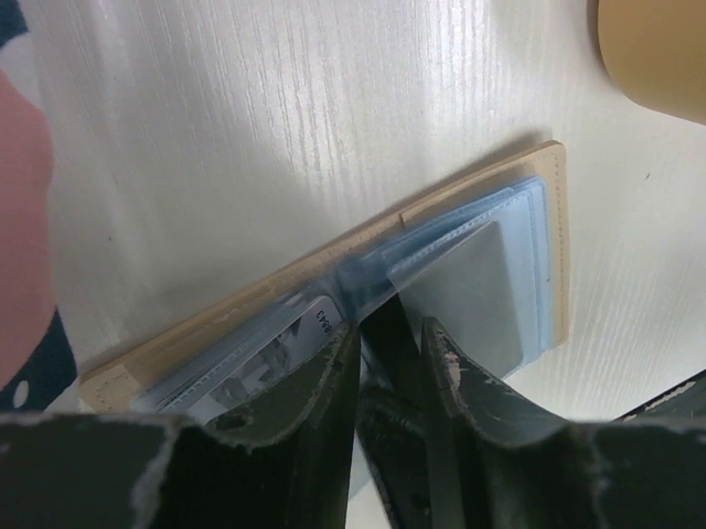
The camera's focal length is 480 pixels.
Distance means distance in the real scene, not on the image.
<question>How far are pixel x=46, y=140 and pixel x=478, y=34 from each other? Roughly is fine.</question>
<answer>around 104 mm</answer>
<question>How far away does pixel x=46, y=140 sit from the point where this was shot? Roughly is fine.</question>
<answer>around 74 mm</answer>
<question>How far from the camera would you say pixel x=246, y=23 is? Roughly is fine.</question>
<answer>around 106 mm</answer>
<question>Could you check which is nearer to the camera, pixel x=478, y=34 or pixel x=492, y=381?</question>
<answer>pixel x=492, y=381</answer>
